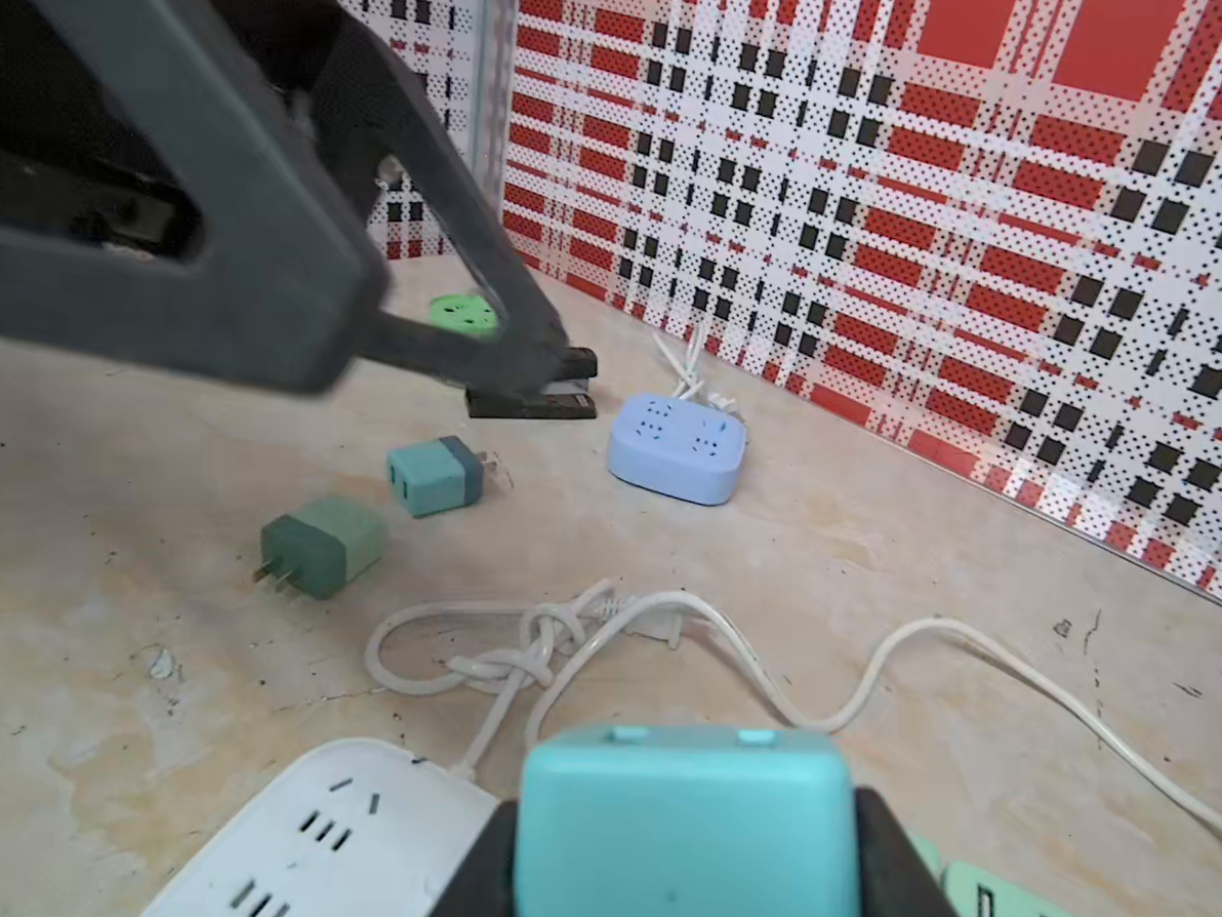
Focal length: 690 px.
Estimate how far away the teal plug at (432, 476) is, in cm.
38.9
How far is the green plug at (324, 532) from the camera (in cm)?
33.5
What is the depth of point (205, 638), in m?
0.309
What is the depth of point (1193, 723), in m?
0.408
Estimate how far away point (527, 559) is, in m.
0.401
